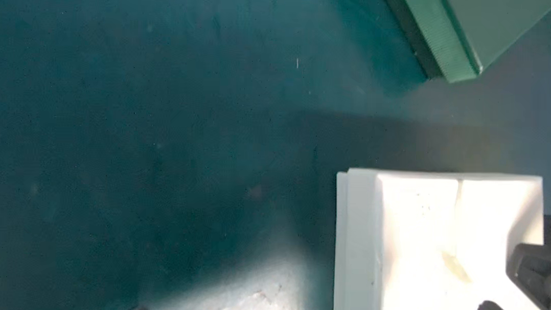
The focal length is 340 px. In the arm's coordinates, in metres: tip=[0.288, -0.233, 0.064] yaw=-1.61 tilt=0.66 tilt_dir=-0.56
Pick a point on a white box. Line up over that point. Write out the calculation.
White box: at (428, 231)
Going straight down, the gripper lands at: (270, 247)
Gap right in the picture ≈ 0.053 m
Gap up in the picture ≈ 0.009 m
Picture right, in the arm's axes = (cos(yaw), sin(yaw)) = (cos(-1.61), sin(-1.61)) = (-0.039, -0.999)
Picture up, in the arm's axes = (-sin(yaw), cos(yaw)) = (0.999, -0.039)
Move = gap right × picture right + gap up × picture up = 0.053 × (-0.039, -0.999) + 0.009 × (0.999, -0.039) = (0.007, -0.053) m
New position = tip + move = (0.288, -0.233) + (0.007, -0.053) = (0.295, -0.286) m
Length of the move = √(0.007² + (-0.053)²) = 0.053 m
Lined up before moving (within 0.02 m)? 0.053 ≥ 0.02, so no
